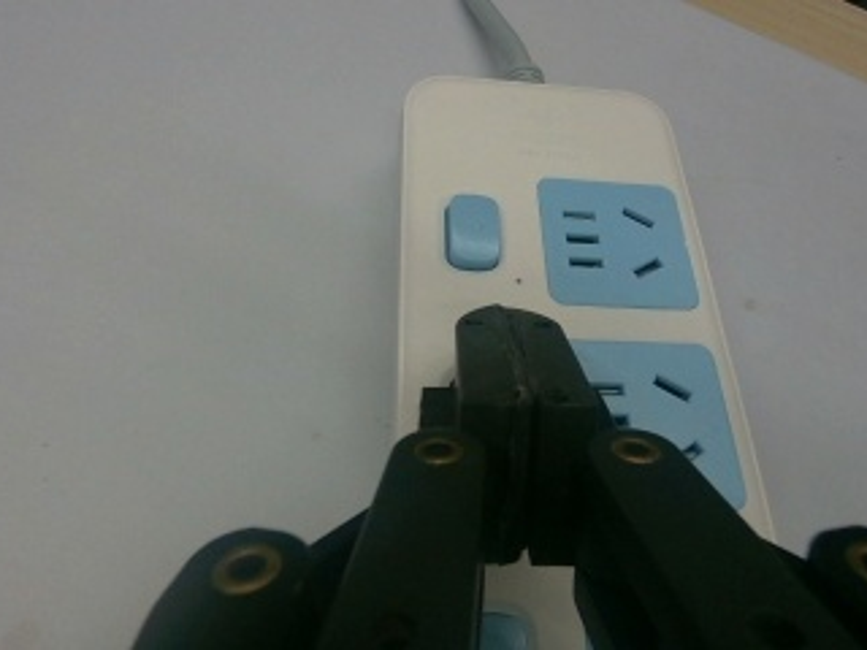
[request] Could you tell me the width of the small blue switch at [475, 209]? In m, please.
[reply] 0.012 m.
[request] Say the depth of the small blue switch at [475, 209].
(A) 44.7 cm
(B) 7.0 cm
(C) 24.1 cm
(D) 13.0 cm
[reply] (D)
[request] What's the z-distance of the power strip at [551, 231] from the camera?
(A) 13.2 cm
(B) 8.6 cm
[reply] (A)
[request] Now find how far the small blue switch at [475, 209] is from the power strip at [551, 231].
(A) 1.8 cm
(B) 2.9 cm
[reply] (A)
